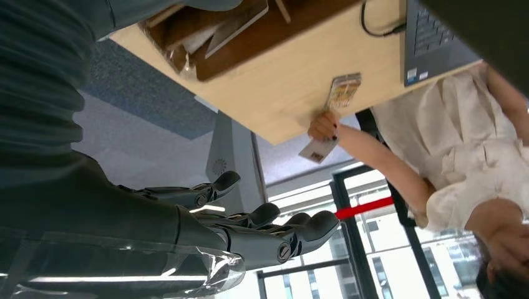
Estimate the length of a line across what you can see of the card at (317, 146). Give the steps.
Physical span ≈ 4.9 cm
Edge pixels: (311, 141), (327, 156)
Span in pixels = √((327 − 311)² + (156 − 141)²) = 22 px
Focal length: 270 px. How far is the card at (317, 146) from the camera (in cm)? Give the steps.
Distance from the camera = focal length × physical span / span in pixels = 270 × 4.9 / 22 = 60.1 cm
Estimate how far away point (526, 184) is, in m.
0.701
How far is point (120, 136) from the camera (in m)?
1.970
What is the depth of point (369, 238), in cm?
343.6
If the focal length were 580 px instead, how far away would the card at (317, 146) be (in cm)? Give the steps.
Distance from the camera = focal length × physical span / span in pixels = 580 × 4.9 / 22 = 129.2 cm
